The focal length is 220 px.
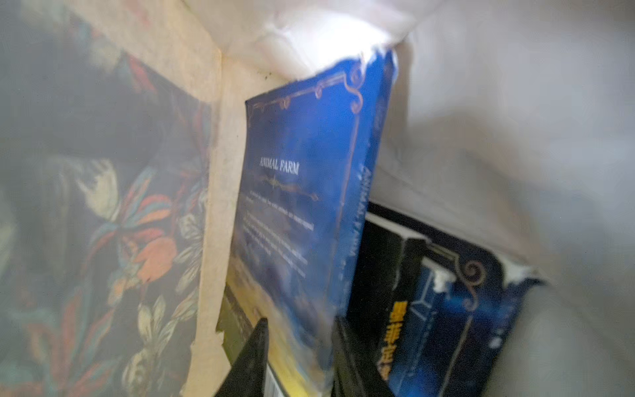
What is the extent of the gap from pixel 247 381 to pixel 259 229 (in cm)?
8.4

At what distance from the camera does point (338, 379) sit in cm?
8.3

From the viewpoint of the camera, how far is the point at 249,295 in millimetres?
143

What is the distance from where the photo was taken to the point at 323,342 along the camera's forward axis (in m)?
0.087

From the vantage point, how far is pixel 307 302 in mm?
96

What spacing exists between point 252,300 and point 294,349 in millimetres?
48

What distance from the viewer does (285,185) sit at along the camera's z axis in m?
0.117

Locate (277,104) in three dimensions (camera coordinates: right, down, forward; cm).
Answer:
(-1.6, -4.9, 12.2)

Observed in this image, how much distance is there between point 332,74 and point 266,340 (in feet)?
0.335

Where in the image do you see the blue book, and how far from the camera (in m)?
(302,206), 0.105 m

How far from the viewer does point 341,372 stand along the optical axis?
0.253 feet

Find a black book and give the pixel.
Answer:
[388,275]

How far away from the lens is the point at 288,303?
10.8cm

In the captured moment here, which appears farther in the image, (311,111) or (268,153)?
(268,153)

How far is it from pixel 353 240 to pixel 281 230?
4.9 cm

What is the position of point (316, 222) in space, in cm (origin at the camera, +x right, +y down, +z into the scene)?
(0.4, 0.9, 9.6)

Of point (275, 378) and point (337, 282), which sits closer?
point (337, 282)

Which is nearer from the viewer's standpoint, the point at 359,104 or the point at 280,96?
the point at 359,104

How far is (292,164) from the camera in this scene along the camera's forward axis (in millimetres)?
112
